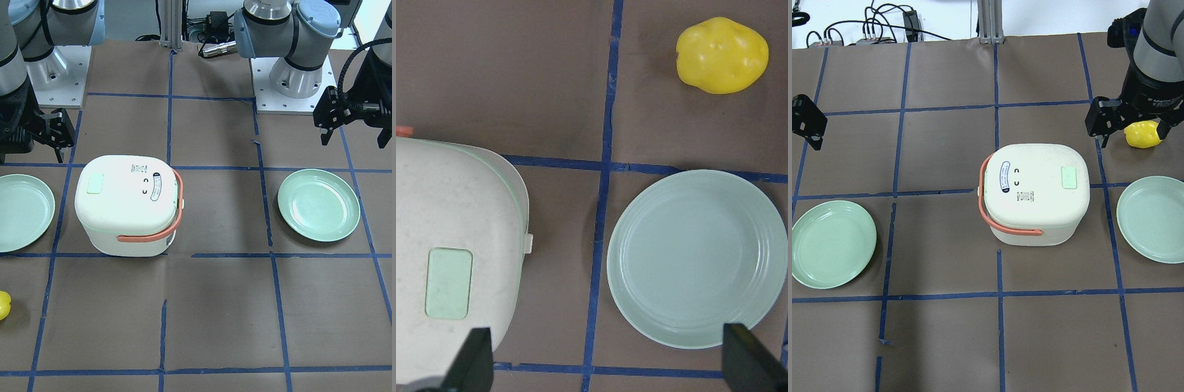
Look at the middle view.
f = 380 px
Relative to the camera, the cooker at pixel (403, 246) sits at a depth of 0.23 m.
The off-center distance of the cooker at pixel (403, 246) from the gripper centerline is 0.12 m left.
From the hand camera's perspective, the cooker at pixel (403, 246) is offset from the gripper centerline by 0.02 m up.
